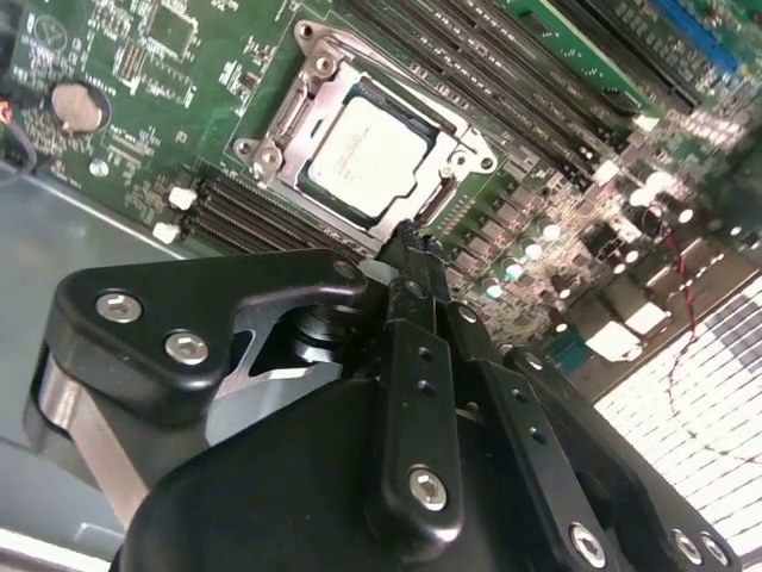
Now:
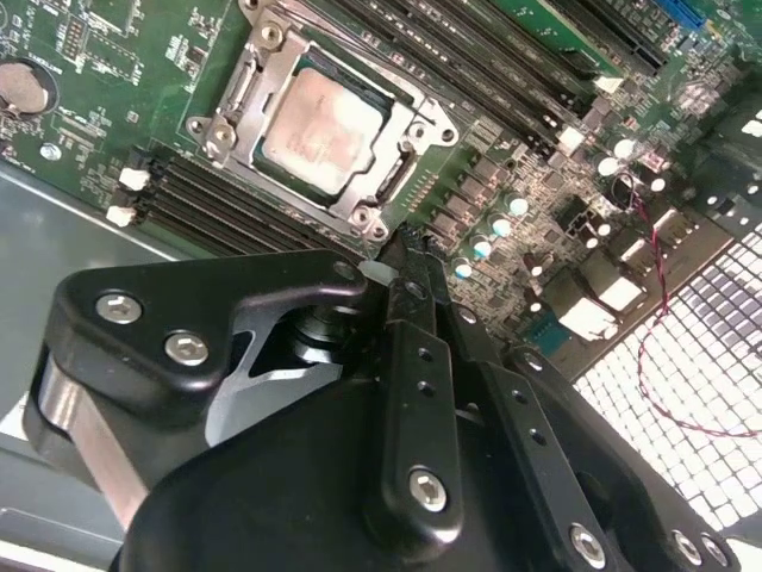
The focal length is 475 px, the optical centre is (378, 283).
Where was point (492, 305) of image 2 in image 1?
[517, 324]
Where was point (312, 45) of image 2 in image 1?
[364, 76]
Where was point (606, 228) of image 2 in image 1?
[634, 254]
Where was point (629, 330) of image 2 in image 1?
[653, 353]
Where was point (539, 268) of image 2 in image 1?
[568, 291]
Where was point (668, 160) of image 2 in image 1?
[695, 191]
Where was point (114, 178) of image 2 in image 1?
[159, 194]
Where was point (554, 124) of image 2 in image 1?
[590, 156]
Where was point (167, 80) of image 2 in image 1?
[218, 103]
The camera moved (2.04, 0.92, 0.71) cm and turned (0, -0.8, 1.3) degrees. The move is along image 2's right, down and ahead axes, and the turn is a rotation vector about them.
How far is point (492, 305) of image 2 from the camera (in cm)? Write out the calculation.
Same point in image 1: (517, 324)
Lens distortion: small
With the camera's turn undone = (517, 324) rotated by (0, 0.8, -1.3) degrees = (525, 321)
Parallax in x = 525 - 492 = 33 px
Pixels from centre = 525 - 378 = 147 px
Depth = (focal length * move right - pixels from centre * move ahead) / parallax = (475 * 2.04 - 147 * 0.71) / 33 = (969 - 104.37) / 33 = 864.63 / 33 = 26.2 cm
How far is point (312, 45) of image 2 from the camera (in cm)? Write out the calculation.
Same point in image 1: (364, 76)
Lens distortion: small
With the camera's turn undone = (364, 76) rotated by (0, 0.8, -1.3) degrees = (366, 76)
Parallax in x = 366 - 312 = 54 px
Pixels from centre = 366 - 378 = -12 px
Depth = (focal length * move right - pixels from centre * move ahead) / parallax = (475 * 2.04 - (-12) * 0.71) / 54 = (969 - (-8.52)) / 54 = 977.52 / 54 = 18.1 cm
